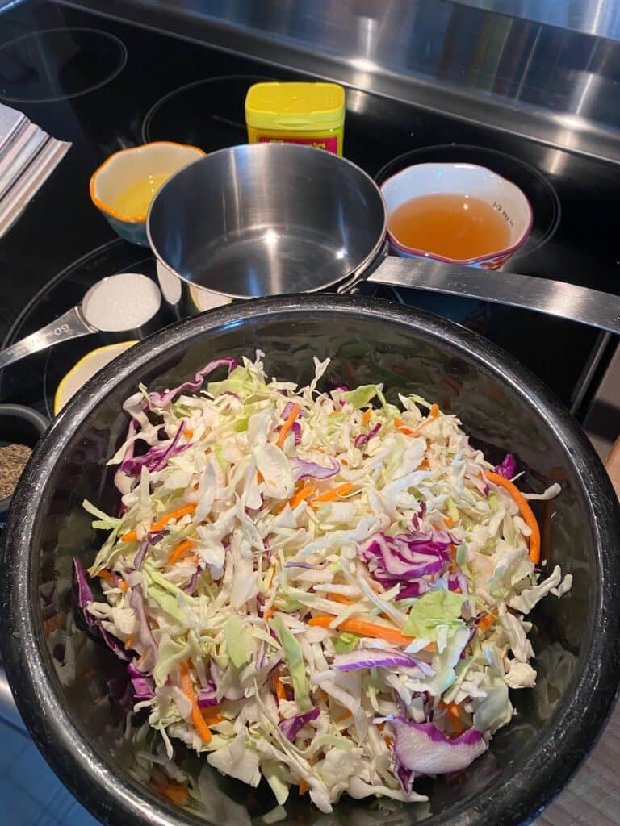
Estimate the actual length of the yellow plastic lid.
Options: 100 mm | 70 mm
70 mm

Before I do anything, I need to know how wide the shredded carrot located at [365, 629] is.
7 mm.

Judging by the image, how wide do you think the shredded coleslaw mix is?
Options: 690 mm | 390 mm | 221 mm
221 mm

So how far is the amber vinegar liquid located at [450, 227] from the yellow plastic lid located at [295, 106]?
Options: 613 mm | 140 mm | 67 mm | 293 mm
140 mm

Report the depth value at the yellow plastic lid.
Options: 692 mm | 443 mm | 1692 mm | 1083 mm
692 mm

